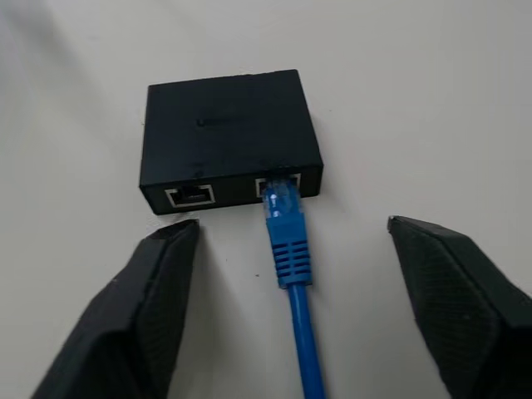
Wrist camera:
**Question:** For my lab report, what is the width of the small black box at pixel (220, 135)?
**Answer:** The span of the small black box at pixel (220, 135) from edge to edge is 51 millimetres.

